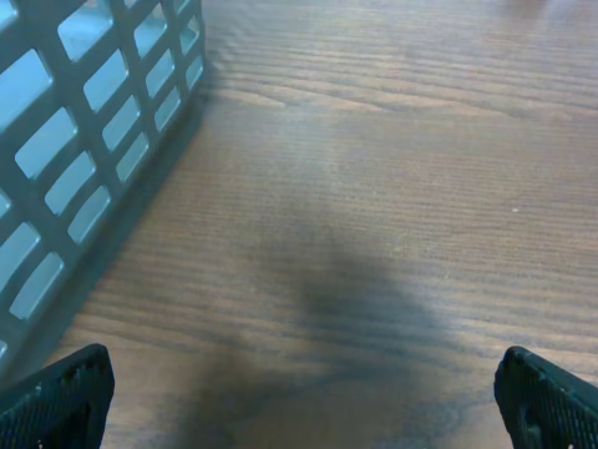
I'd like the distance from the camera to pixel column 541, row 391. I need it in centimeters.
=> 7.8
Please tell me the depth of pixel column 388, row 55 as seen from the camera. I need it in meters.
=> 0.329
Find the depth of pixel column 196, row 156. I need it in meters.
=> 0.268
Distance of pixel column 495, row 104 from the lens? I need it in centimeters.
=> 29.6
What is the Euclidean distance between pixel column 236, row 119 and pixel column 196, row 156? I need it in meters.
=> 0.043
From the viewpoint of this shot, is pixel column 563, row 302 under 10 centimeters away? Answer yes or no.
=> No
